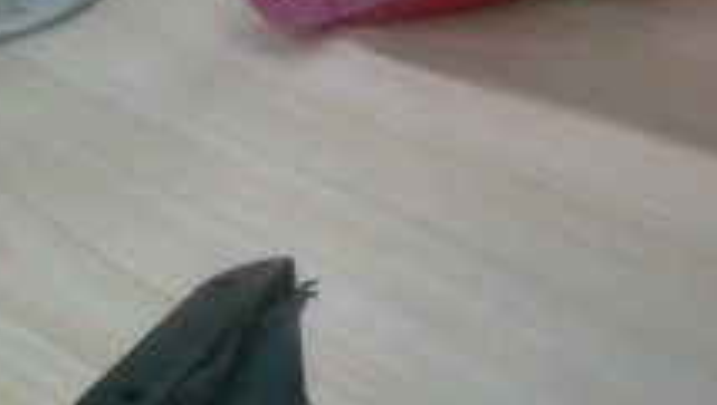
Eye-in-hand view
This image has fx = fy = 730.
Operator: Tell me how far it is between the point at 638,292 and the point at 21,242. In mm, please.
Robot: 140
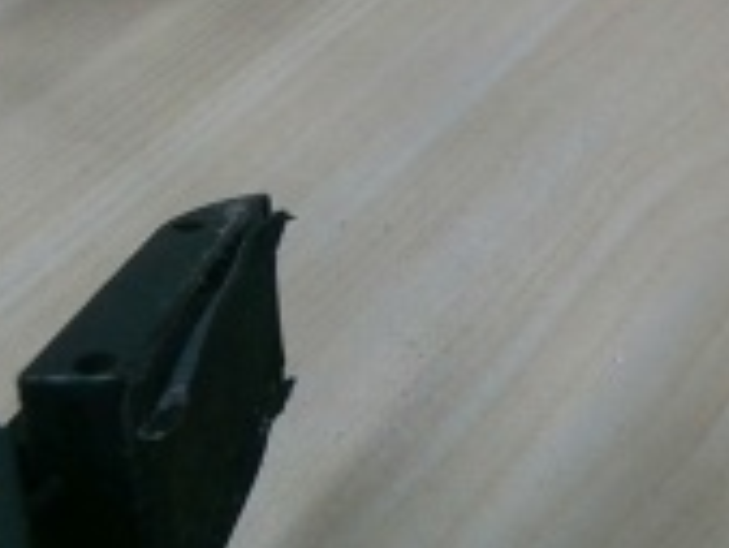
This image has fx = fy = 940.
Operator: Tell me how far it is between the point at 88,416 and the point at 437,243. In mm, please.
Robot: 79
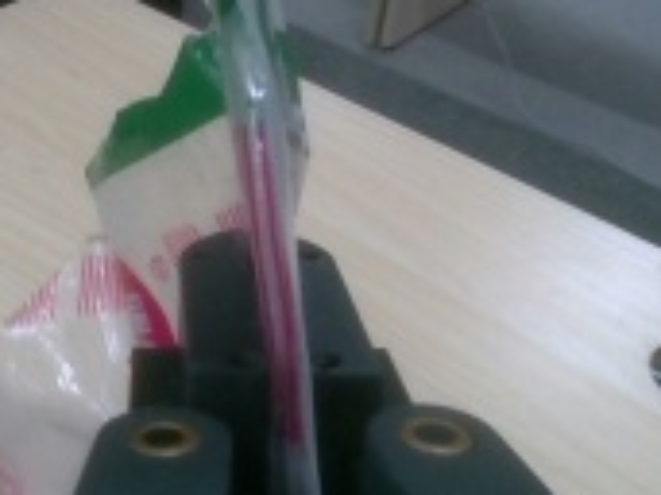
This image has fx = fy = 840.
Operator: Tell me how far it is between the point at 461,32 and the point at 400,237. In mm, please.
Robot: 1643
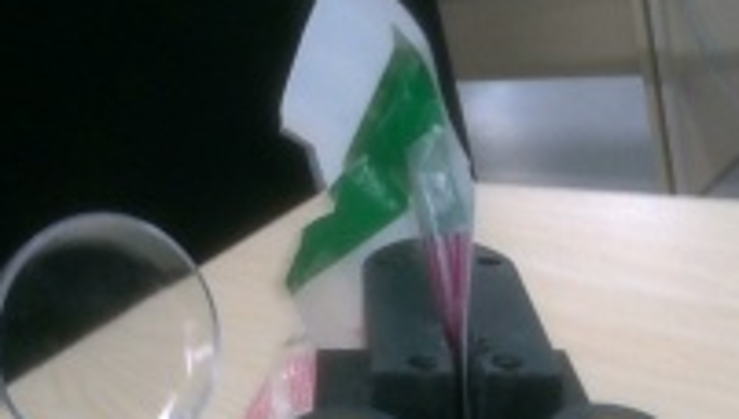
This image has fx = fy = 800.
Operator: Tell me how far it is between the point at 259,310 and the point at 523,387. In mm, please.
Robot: 493
